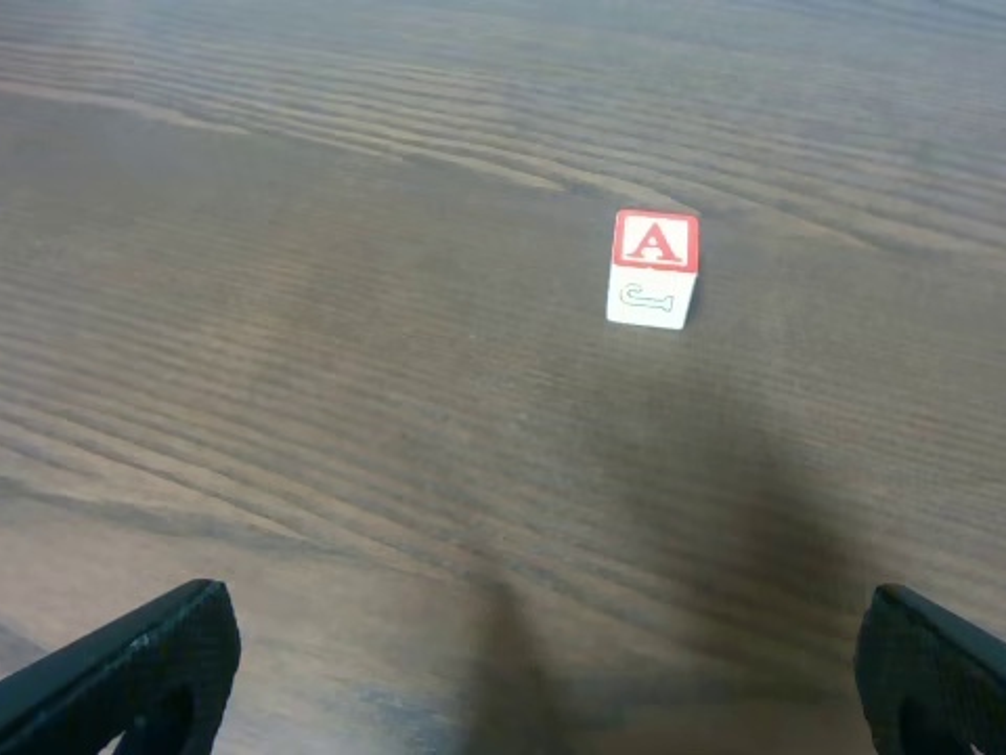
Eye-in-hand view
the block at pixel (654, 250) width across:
3 cm
